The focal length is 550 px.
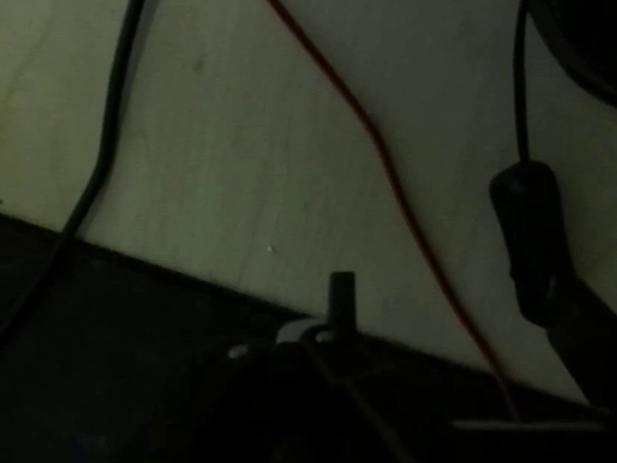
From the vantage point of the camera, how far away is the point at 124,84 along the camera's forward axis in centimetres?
19.2

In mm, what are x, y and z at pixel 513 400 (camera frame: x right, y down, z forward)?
(81, 67, 208)

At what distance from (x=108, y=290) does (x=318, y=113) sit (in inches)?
4.06

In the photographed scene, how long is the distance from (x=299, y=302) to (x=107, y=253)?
7.3 centimetres

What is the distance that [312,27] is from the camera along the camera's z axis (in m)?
0.180

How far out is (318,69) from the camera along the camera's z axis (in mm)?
184

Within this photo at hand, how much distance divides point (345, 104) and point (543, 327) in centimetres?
10.6

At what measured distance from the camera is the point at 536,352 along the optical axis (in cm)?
20.4

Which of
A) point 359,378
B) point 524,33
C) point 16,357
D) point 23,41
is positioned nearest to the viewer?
point 359,378

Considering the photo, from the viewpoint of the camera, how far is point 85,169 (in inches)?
7.99

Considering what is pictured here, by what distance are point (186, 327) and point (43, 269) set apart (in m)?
0.055

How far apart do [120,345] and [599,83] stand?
19.4 centimetres

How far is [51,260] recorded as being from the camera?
20.9 centimetres

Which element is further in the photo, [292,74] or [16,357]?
[16,357]

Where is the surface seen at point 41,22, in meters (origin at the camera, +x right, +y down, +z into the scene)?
(-0.087, -0.068, 0.190)

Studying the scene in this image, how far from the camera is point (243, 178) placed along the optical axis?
0.197m

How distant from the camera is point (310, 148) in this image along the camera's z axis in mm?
191

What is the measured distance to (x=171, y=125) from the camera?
0.195 m

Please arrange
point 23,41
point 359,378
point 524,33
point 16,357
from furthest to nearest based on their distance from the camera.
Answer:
point 16,357 → point 23,41 → point 524,33 → point 359,378

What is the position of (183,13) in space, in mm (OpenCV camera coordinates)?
(-40, -71, 184)

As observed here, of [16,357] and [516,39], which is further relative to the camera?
[16,357]
